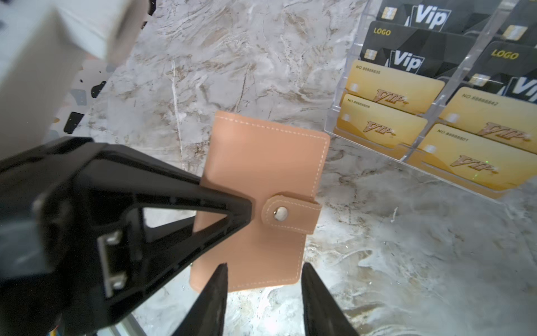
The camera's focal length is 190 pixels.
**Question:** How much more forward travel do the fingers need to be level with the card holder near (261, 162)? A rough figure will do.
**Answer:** 36 mm

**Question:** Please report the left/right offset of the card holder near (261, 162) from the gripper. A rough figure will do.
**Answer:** left 3 mm

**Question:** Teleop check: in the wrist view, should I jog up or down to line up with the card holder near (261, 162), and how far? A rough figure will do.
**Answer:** up 41 mm

